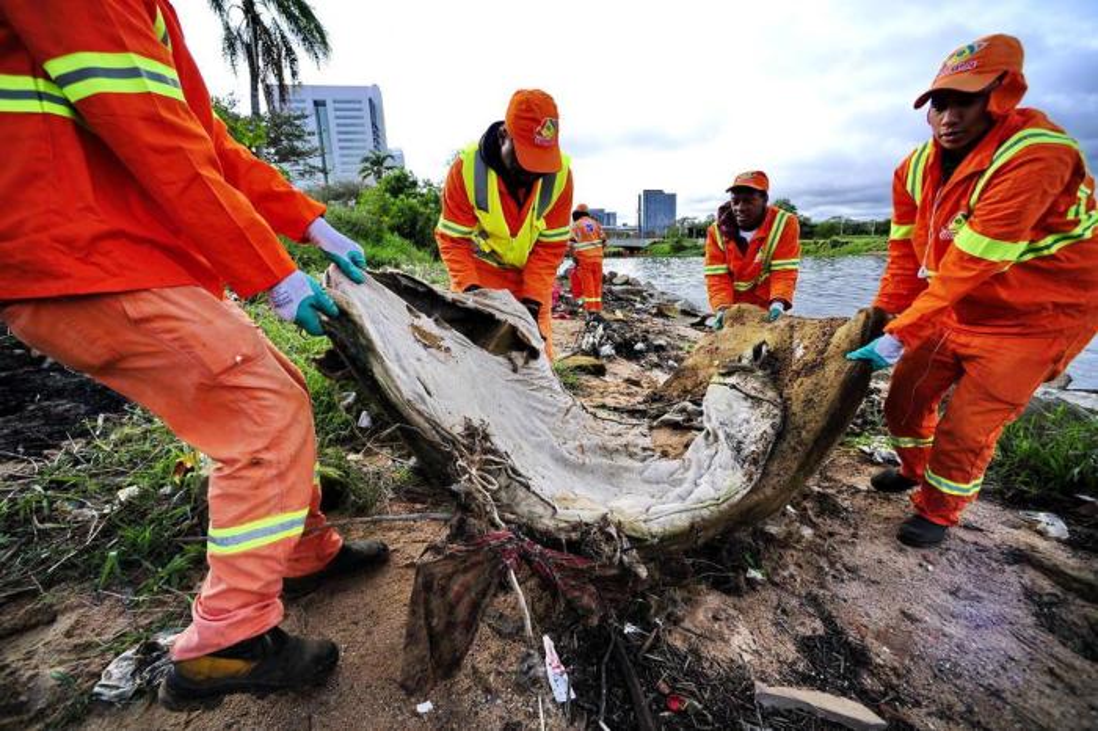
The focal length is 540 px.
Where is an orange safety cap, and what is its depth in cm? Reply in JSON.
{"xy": [979, 66], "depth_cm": 141.9}
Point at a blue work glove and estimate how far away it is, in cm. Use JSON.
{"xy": [301, 301], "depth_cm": 100.9}
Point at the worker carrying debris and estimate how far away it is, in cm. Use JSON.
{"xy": [510, 209], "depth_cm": 209.5}
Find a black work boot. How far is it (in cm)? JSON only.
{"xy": [248, 670], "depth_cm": 97.3}
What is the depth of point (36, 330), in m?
0.856
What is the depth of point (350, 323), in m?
1.077
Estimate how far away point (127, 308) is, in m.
0.866
